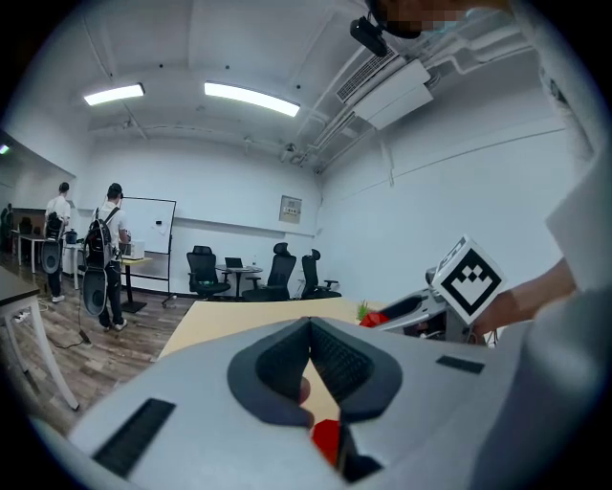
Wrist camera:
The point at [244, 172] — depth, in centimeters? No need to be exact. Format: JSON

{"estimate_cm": 250}

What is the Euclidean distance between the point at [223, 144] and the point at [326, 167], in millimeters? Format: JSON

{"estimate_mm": 2245}

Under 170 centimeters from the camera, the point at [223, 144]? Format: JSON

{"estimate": false}

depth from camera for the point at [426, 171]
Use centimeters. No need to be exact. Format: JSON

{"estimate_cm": 118}

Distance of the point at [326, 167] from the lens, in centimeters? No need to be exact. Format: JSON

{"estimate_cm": 301}

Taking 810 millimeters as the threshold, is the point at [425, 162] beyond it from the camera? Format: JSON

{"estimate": true}

